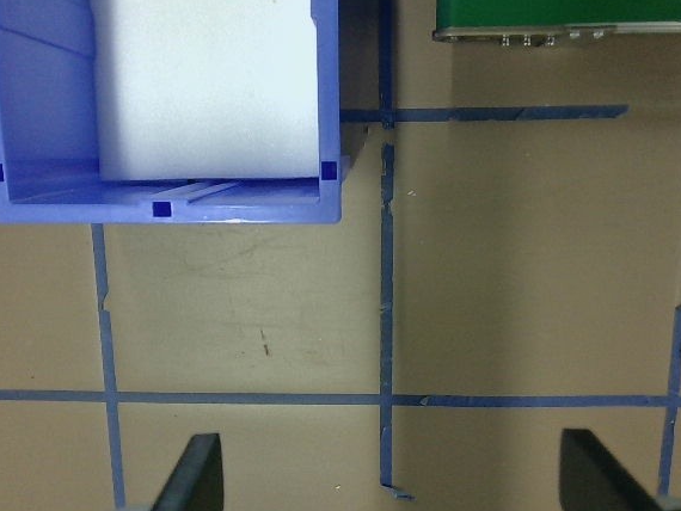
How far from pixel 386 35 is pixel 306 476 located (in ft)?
1.251

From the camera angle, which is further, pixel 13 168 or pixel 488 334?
pixel 488 334

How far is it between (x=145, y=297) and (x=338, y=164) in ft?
0.826

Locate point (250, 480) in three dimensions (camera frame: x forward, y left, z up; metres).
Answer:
(0.503, 0.081, -0.203)

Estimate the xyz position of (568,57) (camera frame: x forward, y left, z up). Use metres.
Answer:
(0.414, -0.172, 0.150)

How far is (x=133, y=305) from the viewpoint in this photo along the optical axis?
47.7cm

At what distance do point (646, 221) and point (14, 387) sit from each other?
558 mm

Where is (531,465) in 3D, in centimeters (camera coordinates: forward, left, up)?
(48.2, -16.6, -18.2)

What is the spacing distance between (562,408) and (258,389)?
260 mm

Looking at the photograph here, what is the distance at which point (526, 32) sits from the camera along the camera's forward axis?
347 mm

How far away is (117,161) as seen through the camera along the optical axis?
1.370ft

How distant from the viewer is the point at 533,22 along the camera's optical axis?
344 mm

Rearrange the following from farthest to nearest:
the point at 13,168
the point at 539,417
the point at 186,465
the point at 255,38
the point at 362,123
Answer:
the point at 539,417
the point at 362,123
the point at 255,38
the point at 13,168
the point at 186,465

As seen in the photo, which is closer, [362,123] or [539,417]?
[362,123]

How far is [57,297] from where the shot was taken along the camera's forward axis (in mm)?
480

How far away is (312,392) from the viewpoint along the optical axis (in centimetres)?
48.2

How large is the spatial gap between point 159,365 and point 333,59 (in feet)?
1.045

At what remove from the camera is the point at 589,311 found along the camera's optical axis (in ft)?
1.483

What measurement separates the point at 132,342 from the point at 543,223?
0.360 metres

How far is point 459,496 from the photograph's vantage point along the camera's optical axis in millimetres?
492

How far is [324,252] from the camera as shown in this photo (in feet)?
1.498

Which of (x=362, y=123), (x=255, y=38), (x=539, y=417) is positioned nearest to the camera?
(x=255, y=38)
